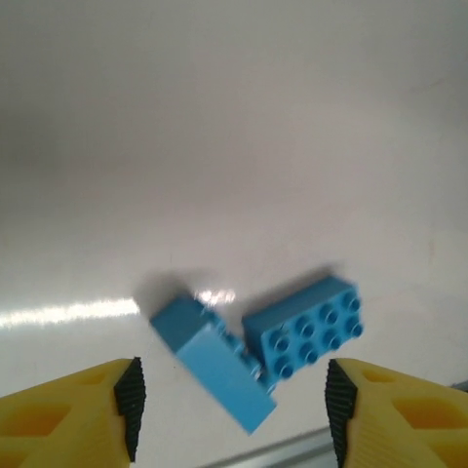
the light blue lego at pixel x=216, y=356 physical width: 2 centimetres
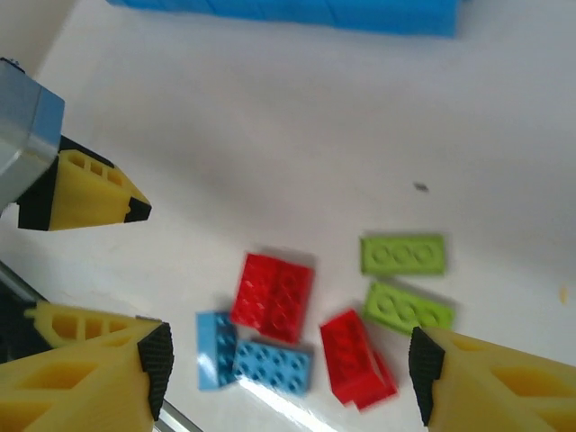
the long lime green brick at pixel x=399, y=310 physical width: 3 centimetres
